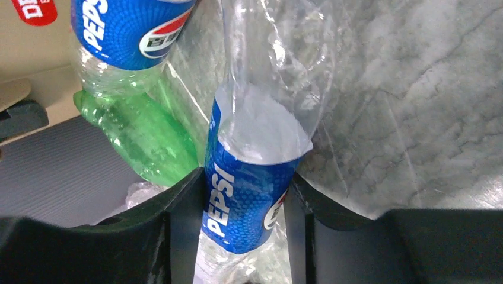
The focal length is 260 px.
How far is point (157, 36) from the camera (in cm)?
14.4
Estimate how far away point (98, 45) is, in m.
0.149
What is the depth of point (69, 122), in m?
0.406
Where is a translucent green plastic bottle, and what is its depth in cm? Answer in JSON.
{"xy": [149, 137], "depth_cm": 23.1}
